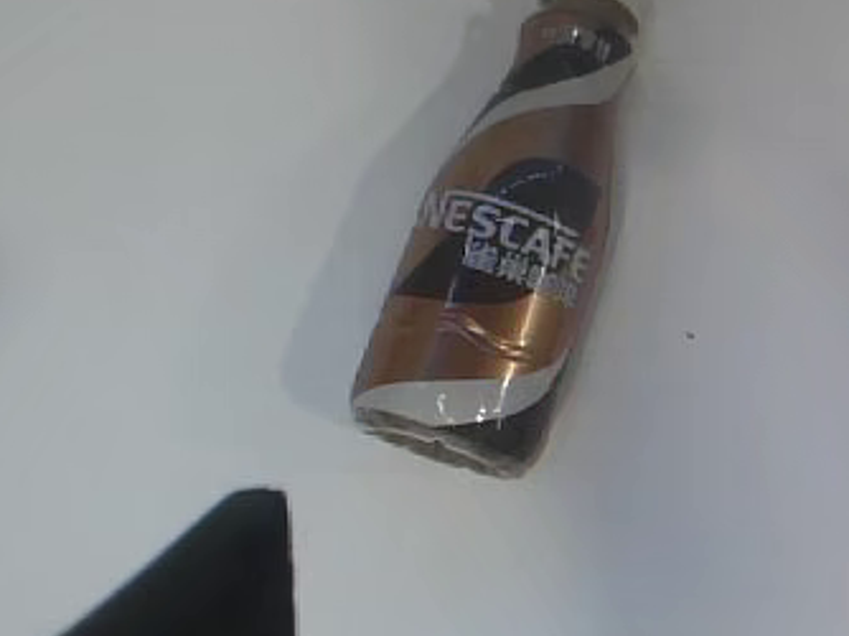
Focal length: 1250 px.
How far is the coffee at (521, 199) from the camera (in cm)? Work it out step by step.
Physical size ≈ 5.4 cm
Edges: (441, 168), (612, 234)
Size in pixels = √((612 - 441)² + (234 - 168)²) = 183 px
Distance = focal length × physical size / size in pixels = 1250 × 5.4 / 183 = 36.9 cm
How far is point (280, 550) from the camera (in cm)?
11.5
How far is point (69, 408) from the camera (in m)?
0.381
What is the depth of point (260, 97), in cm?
40.8
